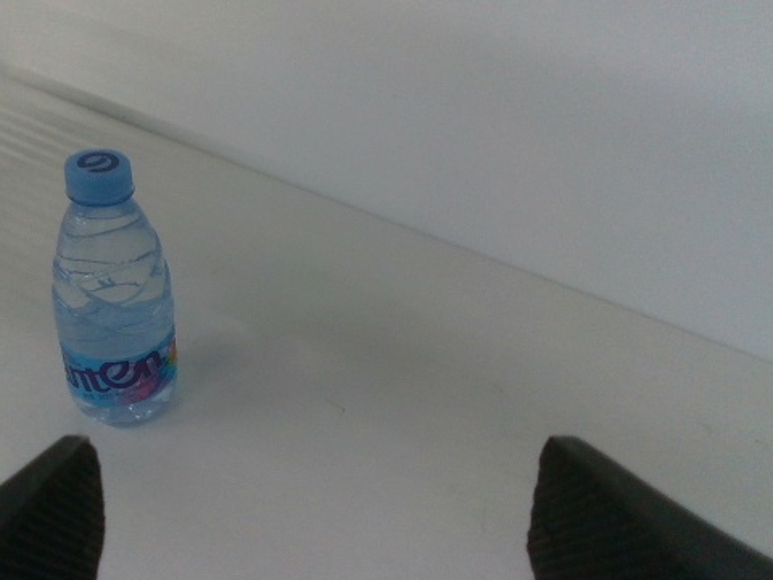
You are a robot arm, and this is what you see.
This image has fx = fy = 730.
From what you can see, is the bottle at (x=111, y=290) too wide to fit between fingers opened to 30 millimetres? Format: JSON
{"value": true}
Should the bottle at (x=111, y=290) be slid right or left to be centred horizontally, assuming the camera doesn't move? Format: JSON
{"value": "right"}
